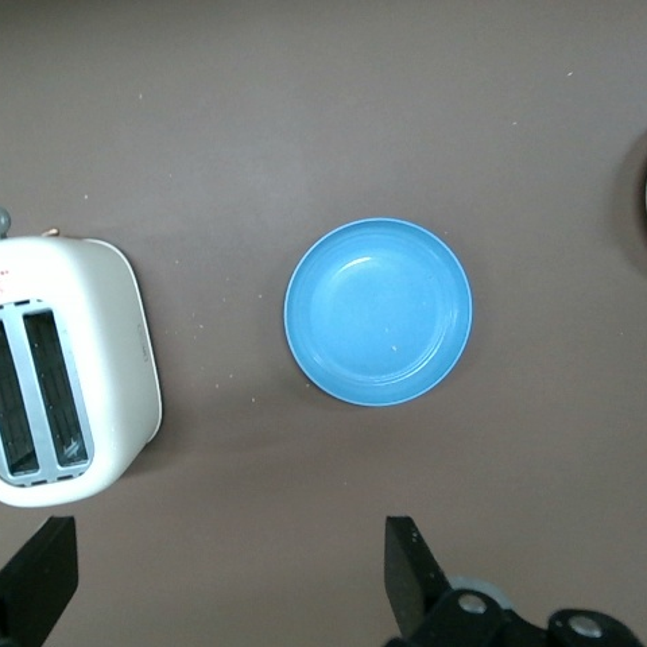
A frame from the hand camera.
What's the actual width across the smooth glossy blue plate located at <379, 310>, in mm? About 200 millimetres
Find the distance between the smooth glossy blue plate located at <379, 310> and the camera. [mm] About 565 millimetres
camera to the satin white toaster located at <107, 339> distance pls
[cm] About 43.3 centimetres
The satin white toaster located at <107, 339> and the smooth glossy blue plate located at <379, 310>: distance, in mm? About 288 millimetres
